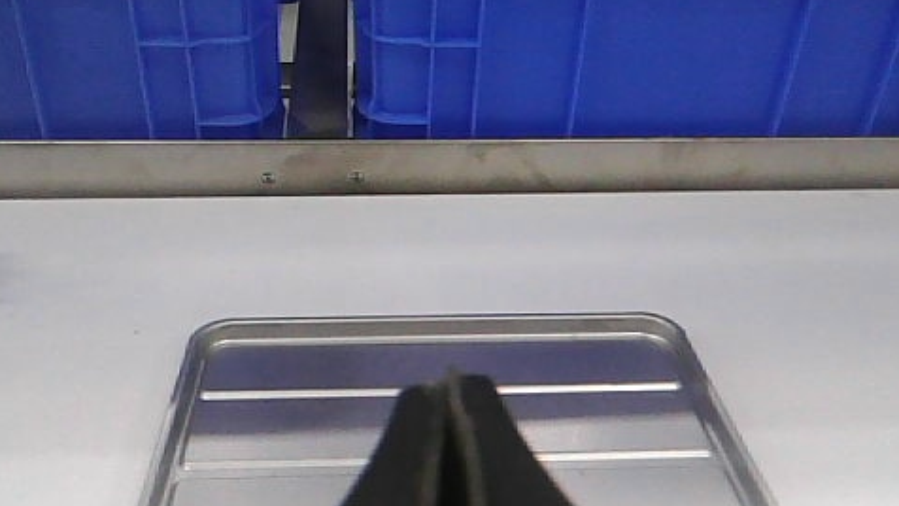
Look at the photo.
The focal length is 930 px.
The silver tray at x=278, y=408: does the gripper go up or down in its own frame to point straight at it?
down
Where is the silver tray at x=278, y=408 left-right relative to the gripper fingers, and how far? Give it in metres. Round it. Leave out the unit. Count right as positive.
-0.07
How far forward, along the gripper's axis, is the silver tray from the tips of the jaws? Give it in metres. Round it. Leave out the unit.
0.25
